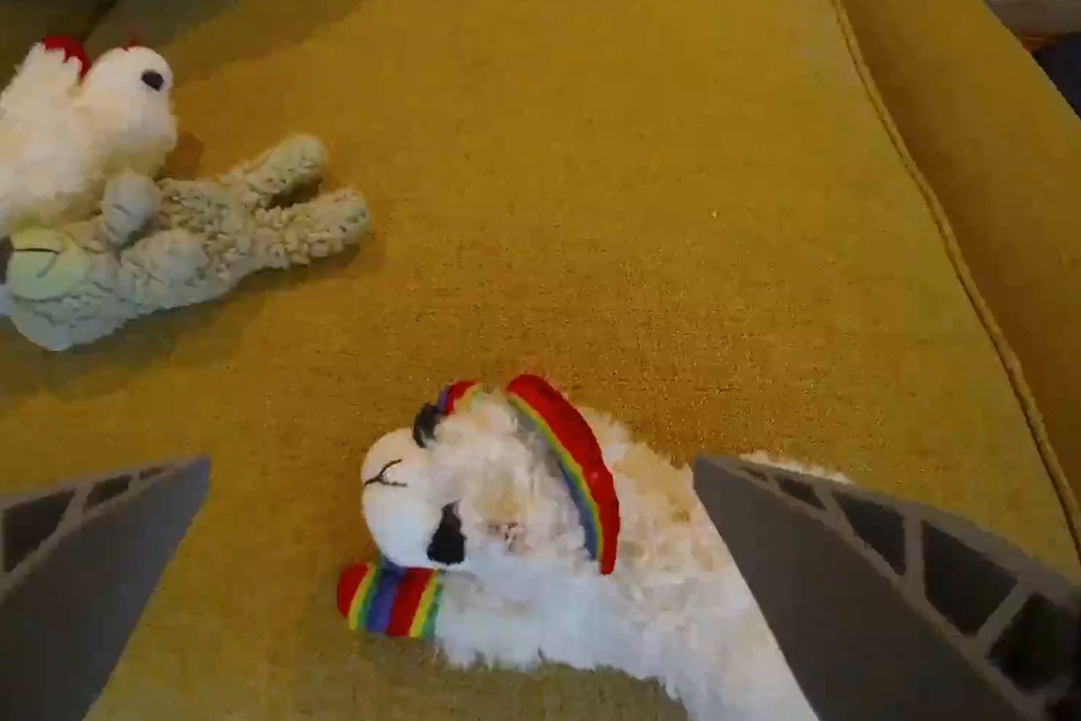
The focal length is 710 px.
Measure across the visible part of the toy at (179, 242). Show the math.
True span ≈ 5.5 cm
Edge pixels: (158, 181), (200, 301)
Span in the image = √((200 − 158)² + (301 − 181)²) = 127 px
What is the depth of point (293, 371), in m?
0.28
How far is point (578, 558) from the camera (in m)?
0.17
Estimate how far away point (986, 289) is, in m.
0.36
